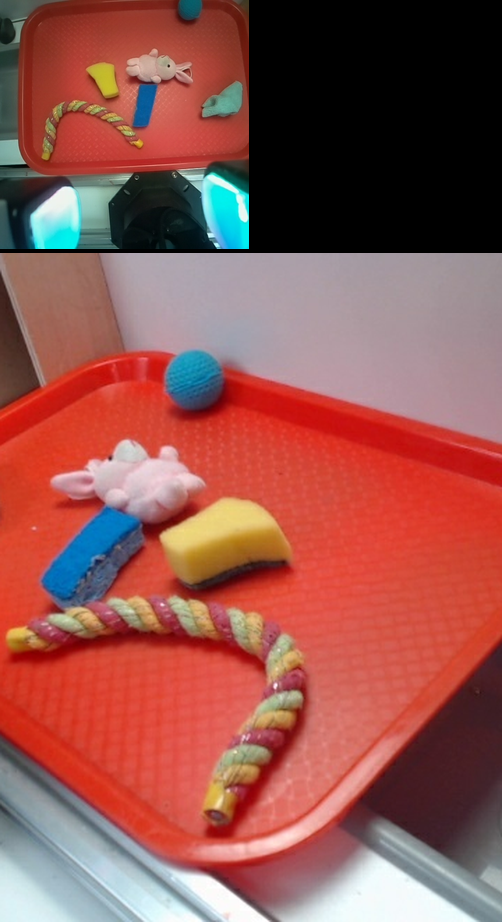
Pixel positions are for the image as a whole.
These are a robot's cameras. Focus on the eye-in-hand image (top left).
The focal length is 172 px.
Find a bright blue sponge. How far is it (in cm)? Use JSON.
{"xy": [145, 105], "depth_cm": 28.7}
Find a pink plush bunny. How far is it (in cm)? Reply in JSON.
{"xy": [156, 69], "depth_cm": 27.7}
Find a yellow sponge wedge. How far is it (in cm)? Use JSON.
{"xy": [103, 78], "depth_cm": 27.8}
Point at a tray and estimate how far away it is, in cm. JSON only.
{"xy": [63, 51], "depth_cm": 29.7}
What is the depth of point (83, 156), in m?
0.284
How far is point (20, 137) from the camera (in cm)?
27.0
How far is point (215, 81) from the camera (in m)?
0.297
